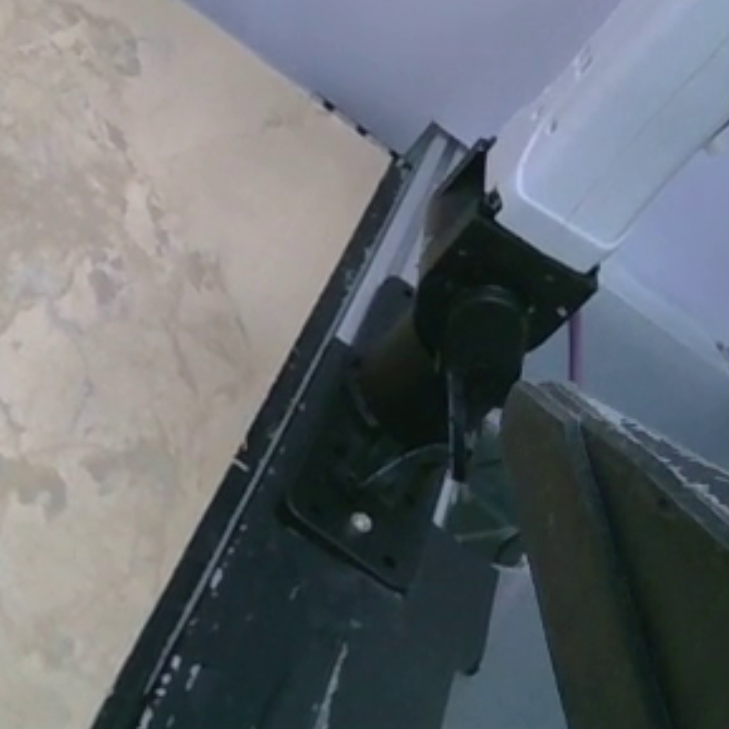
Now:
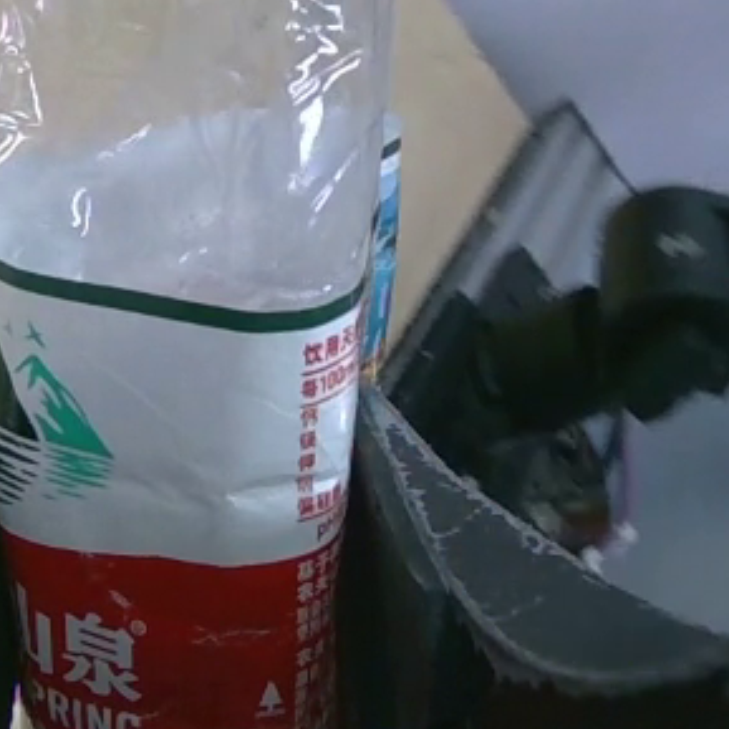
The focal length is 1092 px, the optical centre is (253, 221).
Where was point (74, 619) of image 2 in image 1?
moved
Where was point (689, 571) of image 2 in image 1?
hidden
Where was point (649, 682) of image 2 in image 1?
on the gripper
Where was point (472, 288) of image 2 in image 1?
[346, 330]
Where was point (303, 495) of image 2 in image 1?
moved
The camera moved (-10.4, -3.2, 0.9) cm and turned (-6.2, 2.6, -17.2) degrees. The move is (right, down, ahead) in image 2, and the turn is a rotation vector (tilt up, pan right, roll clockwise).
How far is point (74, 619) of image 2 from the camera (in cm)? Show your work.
Match in image 1: it moved, so can't triangulate
Estimated depth ≈ 10.5 cm
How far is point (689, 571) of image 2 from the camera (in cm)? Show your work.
Match in image 1: hidden, so can't triangulate
Estimated depth ≈ 62.0 cm
